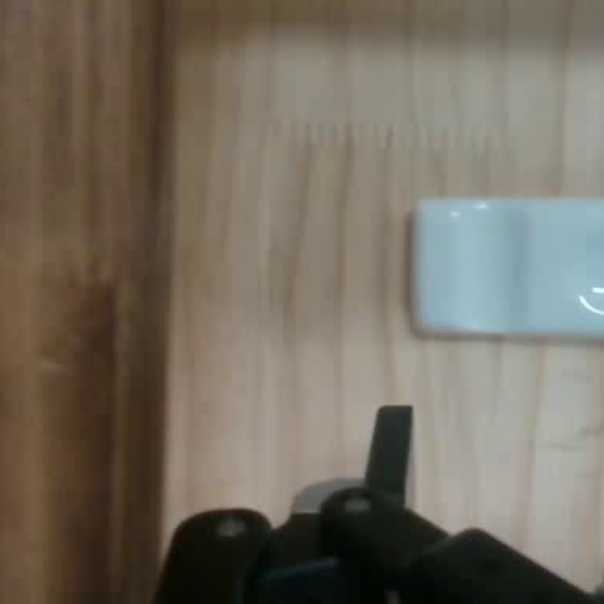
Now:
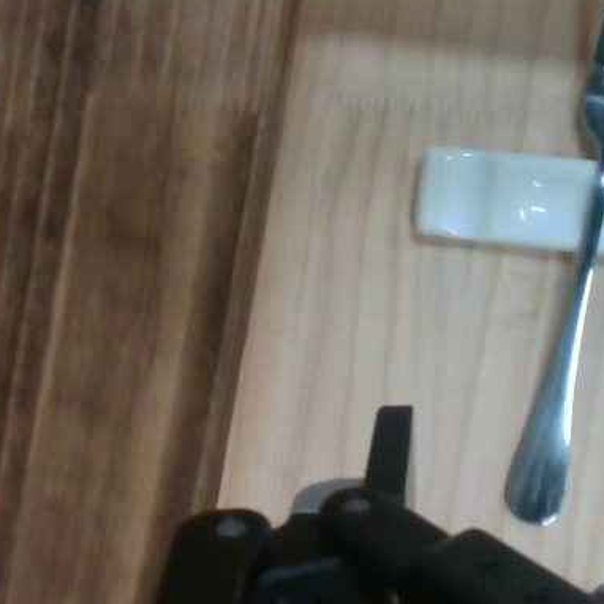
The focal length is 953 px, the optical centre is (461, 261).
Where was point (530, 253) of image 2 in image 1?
[589, 342]
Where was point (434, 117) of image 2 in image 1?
[423, 149]
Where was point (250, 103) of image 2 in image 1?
[97, 264]
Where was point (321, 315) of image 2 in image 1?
[289, 454]
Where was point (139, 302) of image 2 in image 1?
out of view
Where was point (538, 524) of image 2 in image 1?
out of view
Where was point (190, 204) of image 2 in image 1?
[13, 460]
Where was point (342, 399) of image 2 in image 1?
hidden
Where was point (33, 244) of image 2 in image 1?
out of view
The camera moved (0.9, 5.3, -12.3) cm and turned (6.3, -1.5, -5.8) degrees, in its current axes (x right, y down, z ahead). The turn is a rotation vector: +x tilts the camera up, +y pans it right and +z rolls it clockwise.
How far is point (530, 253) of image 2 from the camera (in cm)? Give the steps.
Match in image 1: (589, 342)
Lens distortion: small
With the camera's turn undone = (589, 342) rotated by (-6.3, 1.5, 5.8) degrees = (602, 463)
Parallax in y = 463 − 253 = 210 px
Pixels from centre = 463 − 261 = 202 px
Depth = (focal length × move down − pixels from centre × move ahead) / parallax = (953 × 5.3 − 202 × (-12.3)) / 210 = (5050.9 − (-2484.6)) / 210 = 7535.5 / 210 = 35.9 cm
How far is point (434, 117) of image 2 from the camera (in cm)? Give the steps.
Match in image 1: (423, 149)
Lens distortion: small
With the camera's turn undone = (423, 149) rotated by (-6.3, 1.5, 5.8) degrees = (454, 252)
Parallax in y = 252 − 117 = 135 px
Pixels from centre = 252 − 261 = -9 px
Depth = (focal length × move down − pixels from centre × move ahead) / parallax = (953 × 5.3 − (-9) × (-12.3)) / 135 = (5050.9 − 110.7) / 135 = 4940.2 / 135 = 36.6 cm
